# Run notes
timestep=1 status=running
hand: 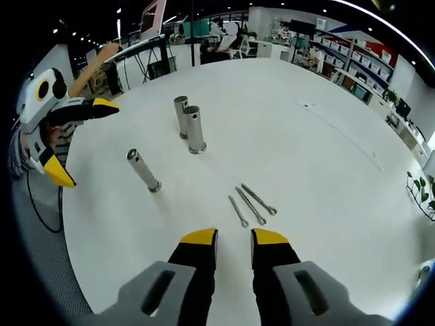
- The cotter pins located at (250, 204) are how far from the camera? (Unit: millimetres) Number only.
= 151
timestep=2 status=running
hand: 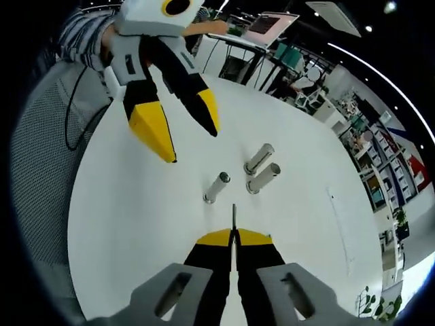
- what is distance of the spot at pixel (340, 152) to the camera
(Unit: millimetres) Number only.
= 618
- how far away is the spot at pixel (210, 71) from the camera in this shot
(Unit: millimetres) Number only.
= 1650
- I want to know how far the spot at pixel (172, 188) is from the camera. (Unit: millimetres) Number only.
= 187
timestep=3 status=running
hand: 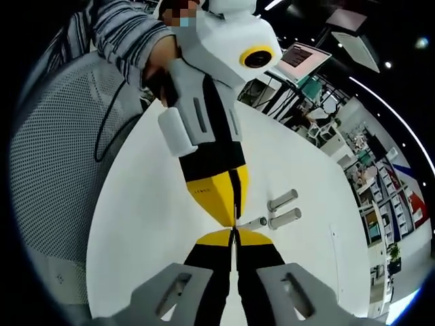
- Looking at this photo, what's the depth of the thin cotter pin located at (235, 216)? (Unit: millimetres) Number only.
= 107
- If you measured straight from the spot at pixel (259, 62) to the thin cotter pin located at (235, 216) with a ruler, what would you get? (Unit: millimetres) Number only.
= 124
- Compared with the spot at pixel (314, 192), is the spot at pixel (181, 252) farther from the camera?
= no
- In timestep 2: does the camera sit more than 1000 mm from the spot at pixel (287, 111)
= no
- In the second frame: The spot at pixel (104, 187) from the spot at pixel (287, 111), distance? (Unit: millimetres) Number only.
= 632
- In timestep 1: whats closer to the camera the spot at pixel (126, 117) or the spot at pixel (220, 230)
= spot at pixel (220, 230)
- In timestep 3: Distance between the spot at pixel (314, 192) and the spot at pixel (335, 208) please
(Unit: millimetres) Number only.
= 165
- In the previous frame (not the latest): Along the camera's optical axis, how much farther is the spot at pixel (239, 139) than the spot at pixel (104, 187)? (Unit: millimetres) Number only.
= 157
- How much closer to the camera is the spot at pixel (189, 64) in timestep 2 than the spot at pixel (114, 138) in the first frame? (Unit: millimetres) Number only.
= 101
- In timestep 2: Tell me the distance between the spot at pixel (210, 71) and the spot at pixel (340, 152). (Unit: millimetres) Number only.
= 1811
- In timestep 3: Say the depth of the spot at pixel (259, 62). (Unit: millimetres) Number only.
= 90
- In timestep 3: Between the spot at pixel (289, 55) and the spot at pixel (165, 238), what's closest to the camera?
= spot at pixel (165, 238)
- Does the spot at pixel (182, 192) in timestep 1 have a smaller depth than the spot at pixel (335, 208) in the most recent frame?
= yes
